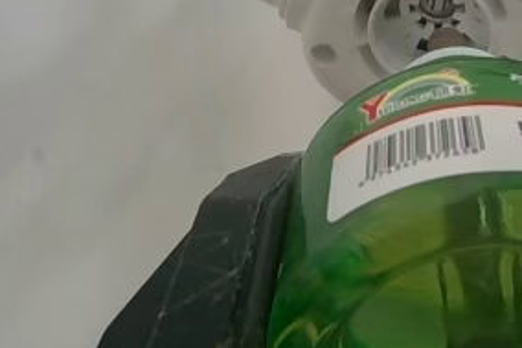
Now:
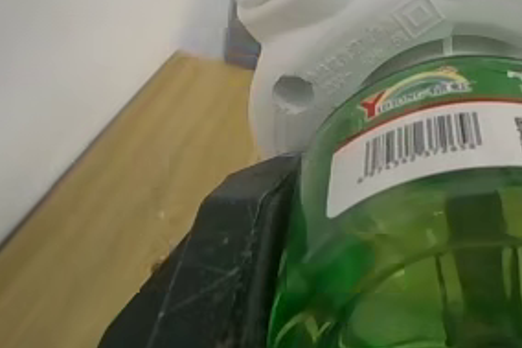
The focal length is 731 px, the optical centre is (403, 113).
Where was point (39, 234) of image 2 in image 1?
hidden
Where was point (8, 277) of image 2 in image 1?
out of view
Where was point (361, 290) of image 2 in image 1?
on the gripper
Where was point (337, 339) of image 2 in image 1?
on the gripper
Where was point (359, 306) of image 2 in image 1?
on the gripper
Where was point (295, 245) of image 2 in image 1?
on the gripper
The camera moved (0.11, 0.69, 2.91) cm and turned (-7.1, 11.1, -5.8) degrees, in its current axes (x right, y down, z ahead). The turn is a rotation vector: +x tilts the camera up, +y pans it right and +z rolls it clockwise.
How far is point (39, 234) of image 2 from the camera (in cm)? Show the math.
Same point in image 1: hidden, so can't triangulate
Depth: about 43.5 cm
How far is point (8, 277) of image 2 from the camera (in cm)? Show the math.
Same point in image 1: out of view, so can't triangulate
Depth: about 40.3 cm
